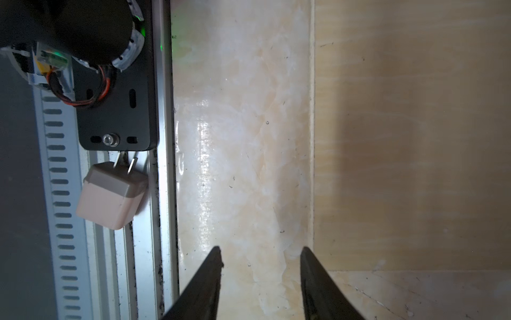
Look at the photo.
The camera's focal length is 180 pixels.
Q1. how much to nudge the hand left or right for the wall plug
Report lengths in mm.
A1. 129 mm to the left

Q2. would 100 mm of forward travel leave the gripper short of the wall plug
True or false?
A2. False

